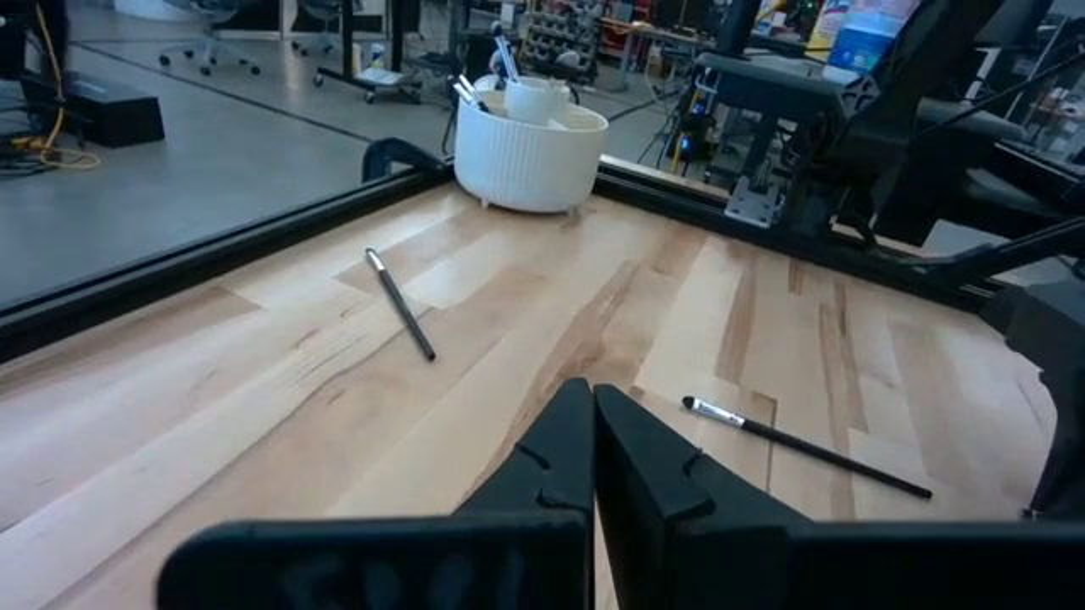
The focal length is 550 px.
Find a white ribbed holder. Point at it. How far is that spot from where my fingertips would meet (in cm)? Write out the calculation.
Where the fingertips would meet: at (598, 405), depth ~ 11.0 cm
White ribbed holder: at (526, 163), depth ~ 50.8 cm
Ahead = object depth - fingertip depth = 50.8 - 11.0 = 39.8 cm
Right of the fingertips ~ -3.0 cm
Down from the fingertips ~ -15.4 cm
Distance = sqrt(ahead**2 + right**2 + down**2) = sqrt(39.8**2 + (-3.0)**2 + (-15.4)**2) = 42.8 cm
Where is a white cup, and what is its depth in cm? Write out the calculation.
Pixel: (536, 95)
Edge pixels: (506, 97), (567, 105)
Size in the image = sqrt((567 - 506)**2 + (105 - 97)**2) = 62 px
True size ~ 5.8 cm
Depth = focal length * true size / size in the image = 550 * 5.8 / 62 = 51.5 cm
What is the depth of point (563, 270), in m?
0.46
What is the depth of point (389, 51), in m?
4.34
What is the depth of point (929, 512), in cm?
29.0
